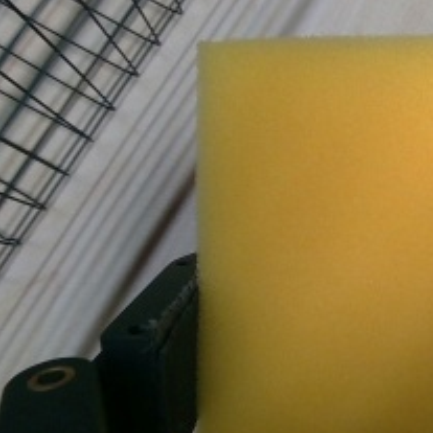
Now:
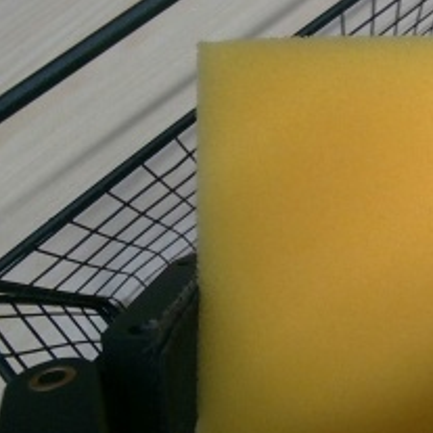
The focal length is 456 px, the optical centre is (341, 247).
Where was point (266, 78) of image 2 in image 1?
moved
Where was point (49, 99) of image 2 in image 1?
out of view
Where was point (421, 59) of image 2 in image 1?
moved
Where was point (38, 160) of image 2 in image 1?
out of view
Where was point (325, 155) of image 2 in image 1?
moved
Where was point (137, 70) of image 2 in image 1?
out of view
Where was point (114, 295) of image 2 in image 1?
out of view
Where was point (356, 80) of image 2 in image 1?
moved
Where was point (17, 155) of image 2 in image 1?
out of view
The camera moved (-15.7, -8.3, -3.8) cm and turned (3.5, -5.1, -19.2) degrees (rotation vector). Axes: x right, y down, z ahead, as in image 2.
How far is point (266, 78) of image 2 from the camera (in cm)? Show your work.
In image 1: it moved, so can't triangulate
Depth by eye ~ 7.5 cm
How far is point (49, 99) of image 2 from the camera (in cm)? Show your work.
In image 1: out of view, so can't triangulate
Depth by eye ~ 21.3 cm
